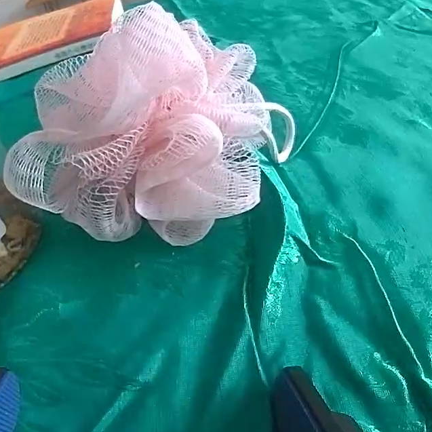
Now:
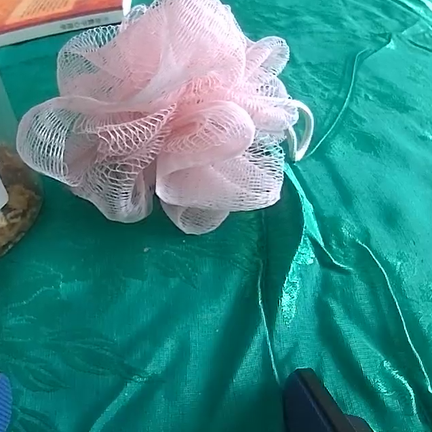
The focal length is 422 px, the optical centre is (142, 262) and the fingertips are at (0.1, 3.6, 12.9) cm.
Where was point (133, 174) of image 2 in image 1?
[113, 195]
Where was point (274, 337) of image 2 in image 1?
[260, 338]
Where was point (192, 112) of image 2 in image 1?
[164, 129]
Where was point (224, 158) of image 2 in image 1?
[198, 169]
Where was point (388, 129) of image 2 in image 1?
[376, 118]
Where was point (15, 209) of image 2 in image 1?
[15, 239]
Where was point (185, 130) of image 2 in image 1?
[158, 147]
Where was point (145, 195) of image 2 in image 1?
[130, 213]
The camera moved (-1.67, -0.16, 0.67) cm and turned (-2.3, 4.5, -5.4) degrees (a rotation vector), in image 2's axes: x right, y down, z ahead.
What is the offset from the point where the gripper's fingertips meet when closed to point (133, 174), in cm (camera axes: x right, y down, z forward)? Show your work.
Match in image 1: (113, 195)
Lens distortion: small
Without the rotation = (113, 195) rotated by (2.3, -4.5, 5.4) degrees = (87, 173)
Shift in x = 87 - 133 = -46 px
Pixels from centre = 87 - 142 = -55 px
Depth = (focal length · move right - pixels from centre · move ahead) / shift = (422 · (-1.67) - (-55) · 0.67) / (-46) = (-704.74 - (-36.85)) / (-46) = -667.89 / (-46) = 14.5 cm
Right of the camera = (x - centre x) · depth / focal length = (133 - 142) · 14.5 / 422 = -0.3 cm
Down from the camera = (y - centre y) · depth / focal length = (174 - 262) · 14.5 / 422 = -3.0 cm
Offset = (right, down, depth) - fingertips = (-0.3, -3.0, 14.5) - (0.1, 3.6, 12.9) = (-0.4, -6.6, 1.6) cm
Between the fingers? no
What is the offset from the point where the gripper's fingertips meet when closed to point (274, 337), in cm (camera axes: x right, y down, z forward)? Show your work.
Match in image 1: (260, 338)
Lens distortion: small
Without the rotation = (260, 338) rotated by (2.3, -4.5, 5.4) degrees = (218, 328)
Shift in x = 218 - 274 = -56 px
Pixels from centre = 218 - 142 = 76 px
Depth = (focal length · move right - pixels from centre · move ahead) / shift = (422 · (-1.67) - 76 · 0.67) / (-56) = (-704.74 - 50.92) / (-56) = -755.66 / (-56) = 13.5 cm
Right of the camera ≈ 4.4 cm
Down from the camera ≈ 2.5 cm
Offset = (right, down, depth) - fingertips = (4.4, 2.5, 13.5) - (0.1, 3.6, 12.9) = (4.3, -1.1, 0.6) cm
Between the fingers? maybe
